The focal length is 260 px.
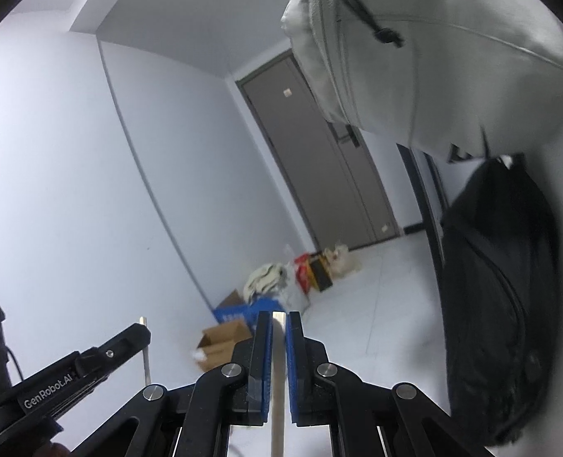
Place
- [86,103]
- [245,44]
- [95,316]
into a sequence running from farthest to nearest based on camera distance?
[245,44] > [86,103] > [95,316]

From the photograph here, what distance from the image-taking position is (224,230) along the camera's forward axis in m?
1.614

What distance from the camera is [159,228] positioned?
1.189 meters

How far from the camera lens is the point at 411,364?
31.97 inches

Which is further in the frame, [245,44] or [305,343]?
[245,44]

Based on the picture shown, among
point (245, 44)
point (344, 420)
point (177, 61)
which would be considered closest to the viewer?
point (344, 420)

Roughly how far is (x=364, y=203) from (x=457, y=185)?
1499 mm

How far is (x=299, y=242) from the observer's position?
2432mm

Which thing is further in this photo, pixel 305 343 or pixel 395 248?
pixel 395 248

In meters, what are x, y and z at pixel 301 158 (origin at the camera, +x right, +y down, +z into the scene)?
(0.190, -0.658, 2.314)

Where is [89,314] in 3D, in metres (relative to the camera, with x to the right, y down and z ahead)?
(-0.753, 0.317, 0.744)

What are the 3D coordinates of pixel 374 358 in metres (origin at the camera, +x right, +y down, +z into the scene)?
(0.409, 0.559, 0.956)

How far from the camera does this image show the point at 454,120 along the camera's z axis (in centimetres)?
13.7

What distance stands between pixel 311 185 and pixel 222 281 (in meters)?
1.320

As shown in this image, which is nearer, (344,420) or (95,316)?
(344,420)

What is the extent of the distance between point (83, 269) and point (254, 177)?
1.597 meters

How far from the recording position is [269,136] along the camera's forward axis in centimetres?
236.3

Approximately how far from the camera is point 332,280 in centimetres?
189.4

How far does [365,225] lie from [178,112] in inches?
72.56

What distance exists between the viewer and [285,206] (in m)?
2.451

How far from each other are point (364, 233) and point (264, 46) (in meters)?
2.058

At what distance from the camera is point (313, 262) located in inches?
71.21

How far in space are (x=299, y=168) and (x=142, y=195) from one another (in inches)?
60.52
